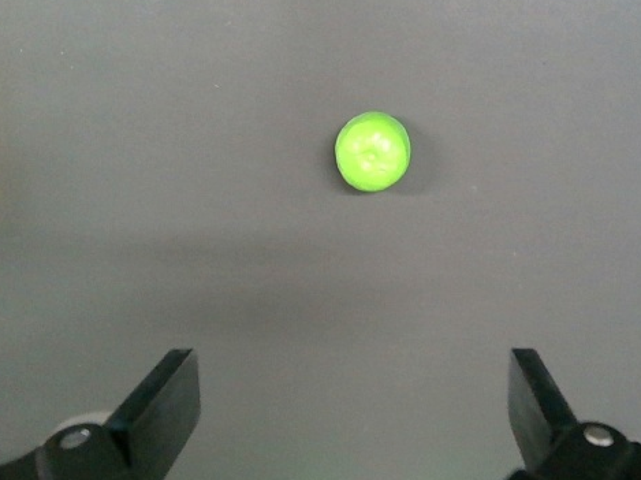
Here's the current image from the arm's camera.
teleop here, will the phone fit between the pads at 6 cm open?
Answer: I can't answer that: there isn't a phone in the photo.
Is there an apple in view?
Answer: Yep.
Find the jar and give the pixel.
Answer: I can't find the jar in this picture.
